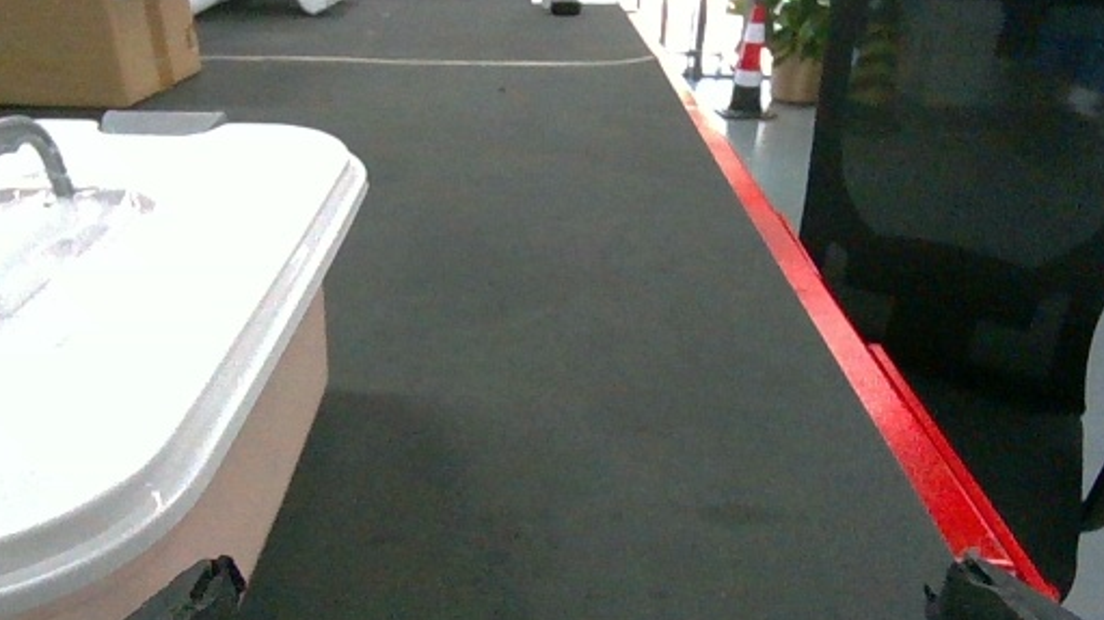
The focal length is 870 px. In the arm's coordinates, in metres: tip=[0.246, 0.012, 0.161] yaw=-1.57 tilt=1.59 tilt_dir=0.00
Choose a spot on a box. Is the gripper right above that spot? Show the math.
Box: pixel (37, 437)
Spot straight below the gripper: below the image
Offset right in the image ≈ -0.142 m
Offset up in the image ≈ 0.127 m
Image right, in the arm's axes = (cos(yaw), sin(yaw)) = (cos(-1.57), sin(-1.57)) = (0.001, -1.000)
Image up, in the arm's axes = (-sin(yaw), cos(yaw)) = (1.000, 0.001)
Move = offset right · image right + offset up · image up = -0.142 · (0.001, -1.000) + 0.127 · (1.000, 0.001) = (0.127, 0.142) m
Goal = tip + move = (0.246, 0.012) + (0.127, 0.142) = (0.373, 0.154) m
Distance to move = √(0.127² + 0.142²) = 0.191 m
Lined up (within 0.02 m)? 0.191 ≥ 0.02, so no
